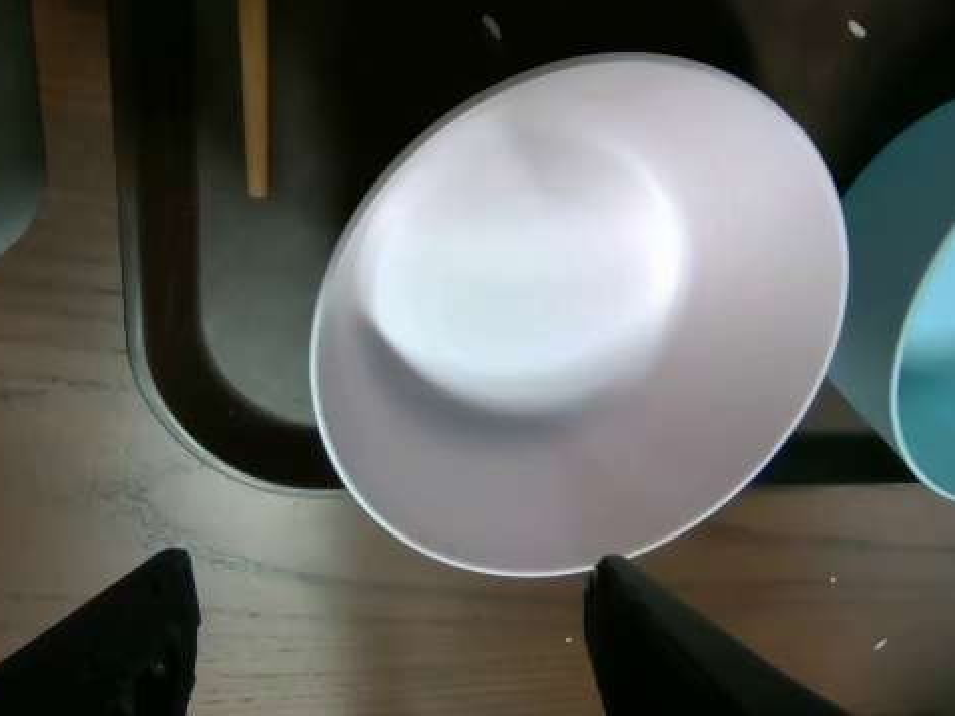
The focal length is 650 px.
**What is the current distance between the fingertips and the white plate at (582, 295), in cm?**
11.5 centimetres

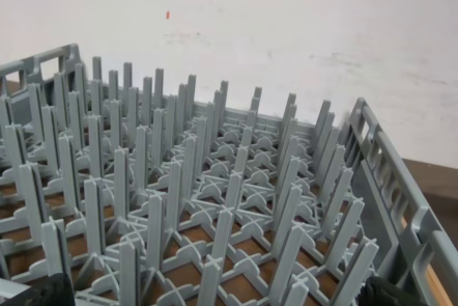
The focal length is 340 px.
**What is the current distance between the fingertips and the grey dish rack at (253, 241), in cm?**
26.3 centimetres

